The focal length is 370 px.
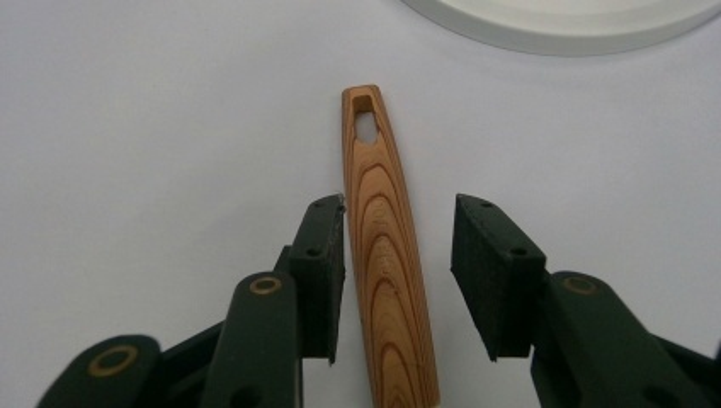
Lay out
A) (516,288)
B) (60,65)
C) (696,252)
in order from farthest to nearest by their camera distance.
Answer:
(60,65)
(696,252)
(516,288)

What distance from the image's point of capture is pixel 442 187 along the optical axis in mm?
146

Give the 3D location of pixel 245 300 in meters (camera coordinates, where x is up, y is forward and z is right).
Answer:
(-0.017, 0.065, -0.020)

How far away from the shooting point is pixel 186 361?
6.2 cm

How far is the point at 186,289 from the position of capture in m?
0.142

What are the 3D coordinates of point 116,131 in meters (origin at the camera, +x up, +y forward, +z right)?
(0.032, 0.161, -0.108)

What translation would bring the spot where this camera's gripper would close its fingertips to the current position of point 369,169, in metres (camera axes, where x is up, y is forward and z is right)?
(0.021, 0.024, -0.006)

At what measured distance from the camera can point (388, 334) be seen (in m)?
0.108

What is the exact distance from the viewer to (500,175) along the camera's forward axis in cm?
14.6

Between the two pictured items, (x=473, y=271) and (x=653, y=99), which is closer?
(x=473, y=271)

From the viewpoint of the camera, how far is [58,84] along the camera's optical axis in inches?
6.70

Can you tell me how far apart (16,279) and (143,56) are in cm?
10.8

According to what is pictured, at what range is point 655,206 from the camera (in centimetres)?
13.9

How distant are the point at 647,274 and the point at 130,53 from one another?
237 mm

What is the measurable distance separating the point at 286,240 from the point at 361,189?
0.119 feet

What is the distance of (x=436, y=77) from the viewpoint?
15.8cm

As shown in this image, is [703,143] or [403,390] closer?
[403,390]

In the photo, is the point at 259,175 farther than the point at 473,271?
Yes

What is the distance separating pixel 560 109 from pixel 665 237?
6.2cm

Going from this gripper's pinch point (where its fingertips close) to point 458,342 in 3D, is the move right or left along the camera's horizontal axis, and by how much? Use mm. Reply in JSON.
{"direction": "right", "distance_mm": 25}

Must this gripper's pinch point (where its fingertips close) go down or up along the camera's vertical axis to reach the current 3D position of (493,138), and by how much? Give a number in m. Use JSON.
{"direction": "up", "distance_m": 0.034}

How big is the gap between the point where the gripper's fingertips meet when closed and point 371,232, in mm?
18

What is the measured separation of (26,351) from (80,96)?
109mm

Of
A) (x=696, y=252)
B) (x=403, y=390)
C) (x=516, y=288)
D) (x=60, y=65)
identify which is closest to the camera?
(x=516, y=288)

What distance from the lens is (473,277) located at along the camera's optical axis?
86 mm

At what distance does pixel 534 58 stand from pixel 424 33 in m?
0.049

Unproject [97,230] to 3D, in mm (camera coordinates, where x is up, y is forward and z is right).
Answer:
(-11, 150, -108)
